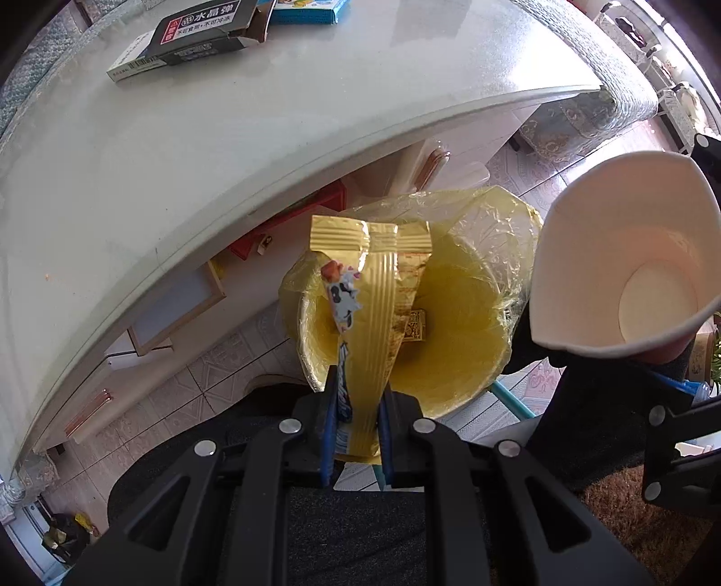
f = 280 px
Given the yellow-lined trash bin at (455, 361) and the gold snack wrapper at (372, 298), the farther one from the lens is the yellow-lined trash bin.
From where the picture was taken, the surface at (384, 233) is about 9.0 centimeters away.
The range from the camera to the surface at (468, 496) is 5.0 centimeters.
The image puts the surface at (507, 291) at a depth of 29.1 centimeters.
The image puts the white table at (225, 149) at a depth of 12.6 centimeters.
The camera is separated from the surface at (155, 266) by 12.2 centimeters.
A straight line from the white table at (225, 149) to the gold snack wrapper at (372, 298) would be 12.3 centimeters long.
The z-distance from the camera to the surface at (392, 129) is 13.5 centimeters.
